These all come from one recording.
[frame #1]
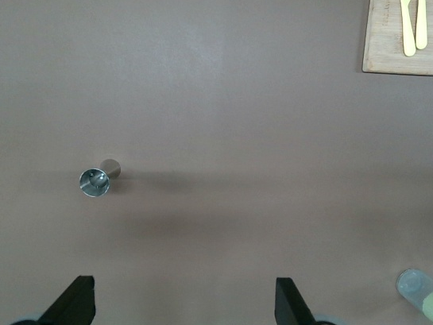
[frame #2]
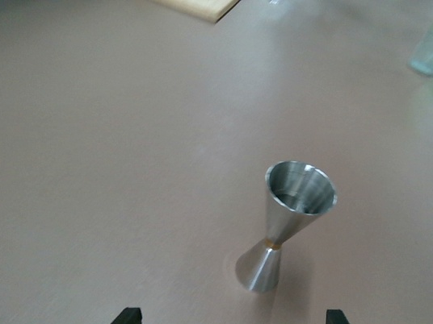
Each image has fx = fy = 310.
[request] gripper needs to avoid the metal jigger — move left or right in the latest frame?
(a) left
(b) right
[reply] (a) left
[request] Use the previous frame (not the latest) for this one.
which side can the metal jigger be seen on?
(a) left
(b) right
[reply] (a) left
